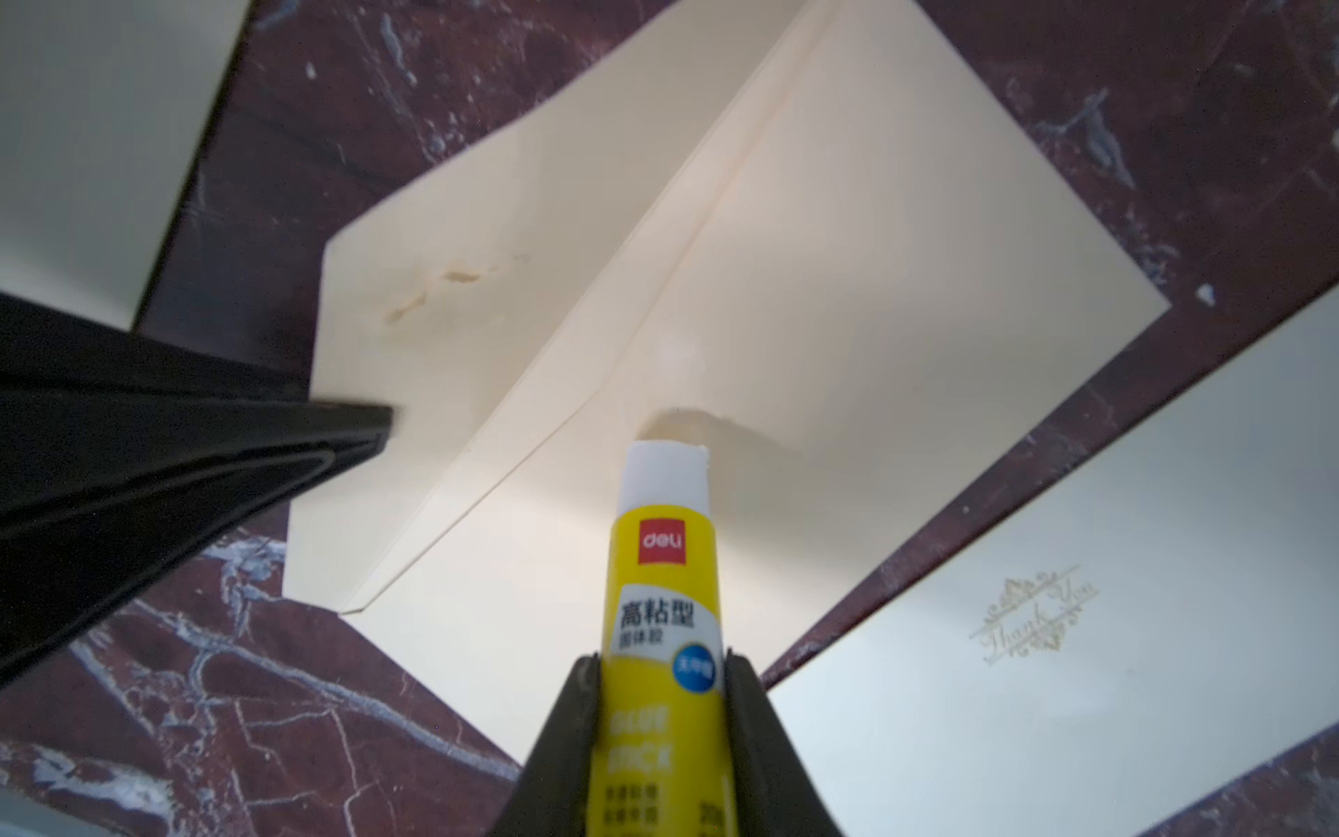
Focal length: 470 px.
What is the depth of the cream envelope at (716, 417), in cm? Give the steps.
Actual span ≈ 22.4 cm
Opposite edges: (424, 683), (1025, 137)
Span in pixels = √((1025 - 424)² + (683 - 137)²) = 812 px
Depth = focal length · actual span / span in pixels = 470 · 22.4 / 812 = 13.0 cm
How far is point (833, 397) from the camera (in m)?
0.128
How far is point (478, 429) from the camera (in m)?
0.136
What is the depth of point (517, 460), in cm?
13.7
